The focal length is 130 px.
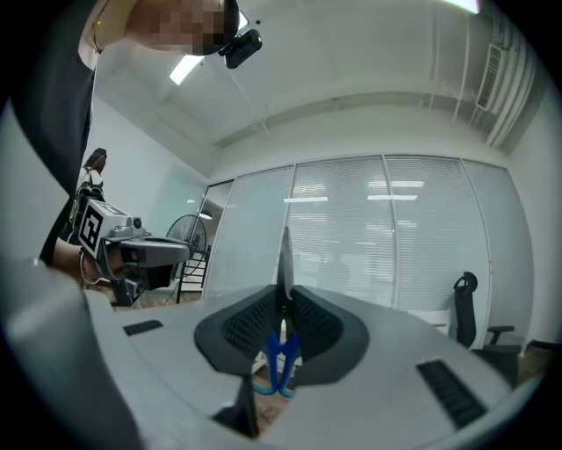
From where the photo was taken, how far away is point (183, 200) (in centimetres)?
202.8

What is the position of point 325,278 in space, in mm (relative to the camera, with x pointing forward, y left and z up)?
(1061, -360, -501)

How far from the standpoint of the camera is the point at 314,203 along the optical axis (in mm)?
1344

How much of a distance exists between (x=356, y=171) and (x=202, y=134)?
305.8cm

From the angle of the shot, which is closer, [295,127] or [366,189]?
[366,189]

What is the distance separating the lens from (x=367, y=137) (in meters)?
1.310

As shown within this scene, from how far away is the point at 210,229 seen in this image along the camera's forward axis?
2.270m

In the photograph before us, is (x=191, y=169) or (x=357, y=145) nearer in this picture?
(x=357, y=145)

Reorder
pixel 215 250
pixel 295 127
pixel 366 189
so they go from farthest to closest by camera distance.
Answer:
1. pixel 295 127
2. pixel 215 250
3. pixel 366 189

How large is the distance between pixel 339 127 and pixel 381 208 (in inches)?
51.02

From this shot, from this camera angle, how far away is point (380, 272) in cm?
88.1

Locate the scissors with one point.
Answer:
(281,343)

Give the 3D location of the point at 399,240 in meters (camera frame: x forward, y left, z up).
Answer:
(0.883, -0.955, -0.167)

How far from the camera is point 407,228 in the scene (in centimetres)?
88.0

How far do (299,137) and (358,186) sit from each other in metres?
1.200

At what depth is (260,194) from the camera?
168.4 centimetres

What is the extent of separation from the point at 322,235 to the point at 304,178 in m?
0.718

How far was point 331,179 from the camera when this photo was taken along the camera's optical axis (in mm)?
1361
